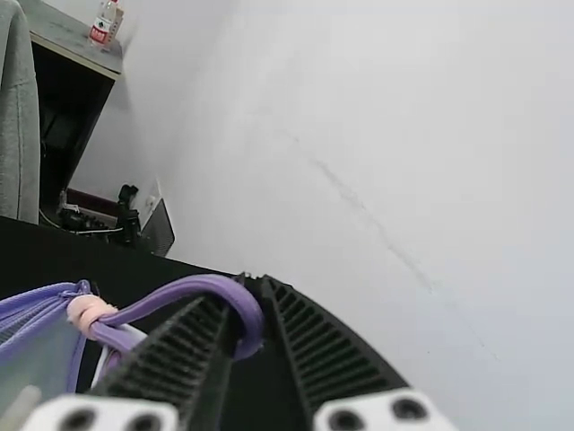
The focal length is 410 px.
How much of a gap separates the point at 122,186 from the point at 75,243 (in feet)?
4.693

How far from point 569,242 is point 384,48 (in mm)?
543

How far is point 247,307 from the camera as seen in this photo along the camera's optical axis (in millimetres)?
119

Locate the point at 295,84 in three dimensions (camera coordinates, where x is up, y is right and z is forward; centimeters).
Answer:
(34.4, 4.1, 110.2)

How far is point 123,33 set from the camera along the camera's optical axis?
5.425ft

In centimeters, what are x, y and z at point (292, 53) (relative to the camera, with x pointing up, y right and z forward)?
(45.1, 3.6, 116.0)

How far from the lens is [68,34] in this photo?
1.557 meters

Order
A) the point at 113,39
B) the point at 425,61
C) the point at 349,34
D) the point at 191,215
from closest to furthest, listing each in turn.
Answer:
1. the point at 425,61
2. the point at 349,34
3. the point at 191,215
4. the point at 113,39

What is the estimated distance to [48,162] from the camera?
1865 millimetres

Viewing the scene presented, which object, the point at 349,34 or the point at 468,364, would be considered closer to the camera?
the point at 468,364

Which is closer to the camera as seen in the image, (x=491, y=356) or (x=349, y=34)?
(x=491, y=356)

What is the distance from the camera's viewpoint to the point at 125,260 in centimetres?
60.7

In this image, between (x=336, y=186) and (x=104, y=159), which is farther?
(x=104, y=159)

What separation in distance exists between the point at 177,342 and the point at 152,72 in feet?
5.960

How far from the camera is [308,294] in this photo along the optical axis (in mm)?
821

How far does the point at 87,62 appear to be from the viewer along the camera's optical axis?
1476 millimetres

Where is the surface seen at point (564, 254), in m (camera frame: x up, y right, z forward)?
(-0.054, 0.354, 0.504)

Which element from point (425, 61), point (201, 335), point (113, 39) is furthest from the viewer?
point (113, 39)

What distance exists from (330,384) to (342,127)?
0.848 m

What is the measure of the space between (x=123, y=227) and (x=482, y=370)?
1.541 m

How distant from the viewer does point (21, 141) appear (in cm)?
70.2

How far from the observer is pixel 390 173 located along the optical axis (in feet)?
2.465

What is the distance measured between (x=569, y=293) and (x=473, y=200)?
0.178 meters
